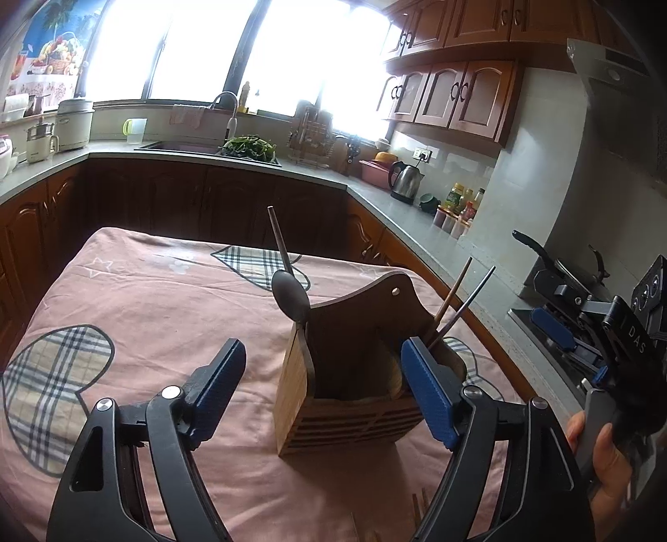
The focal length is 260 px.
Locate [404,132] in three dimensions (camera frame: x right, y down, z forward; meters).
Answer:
(0.654, -1.104, 1.722)

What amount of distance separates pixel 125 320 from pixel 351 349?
0.295m

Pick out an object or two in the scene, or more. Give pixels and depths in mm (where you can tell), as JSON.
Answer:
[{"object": "dish rack", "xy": [311, 140], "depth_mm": 1454}, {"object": "pink tablecloth", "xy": [158, 300], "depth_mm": 323}, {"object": "wooden holder", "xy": [350, 375], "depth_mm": 224}, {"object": "pale green jug", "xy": [135, 130], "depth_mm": 1065}, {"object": "sink", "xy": [179, 146]}, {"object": "cream pot", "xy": [75, 124]}]

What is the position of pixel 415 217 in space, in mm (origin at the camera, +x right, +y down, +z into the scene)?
(450, -268, 1143)

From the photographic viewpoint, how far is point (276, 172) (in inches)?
45.90

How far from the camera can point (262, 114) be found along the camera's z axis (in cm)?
152.5

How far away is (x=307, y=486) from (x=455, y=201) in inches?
54.10

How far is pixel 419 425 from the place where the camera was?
0.274 metres

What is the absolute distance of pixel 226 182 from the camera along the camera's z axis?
1.130 meters

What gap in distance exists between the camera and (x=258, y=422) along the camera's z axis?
23.2 cm

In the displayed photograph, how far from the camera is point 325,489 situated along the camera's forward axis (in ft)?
0.599

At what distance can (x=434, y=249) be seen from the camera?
0.762 metres

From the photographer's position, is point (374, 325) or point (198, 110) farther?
point (198, 110)

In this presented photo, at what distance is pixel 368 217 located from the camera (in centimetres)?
107.0

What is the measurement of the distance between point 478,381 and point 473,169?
121.0 cm

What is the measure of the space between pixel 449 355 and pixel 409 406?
6.0 cm

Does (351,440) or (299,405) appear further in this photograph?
(351,440)

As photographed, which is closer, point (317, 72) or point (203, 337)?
point (203, 337)
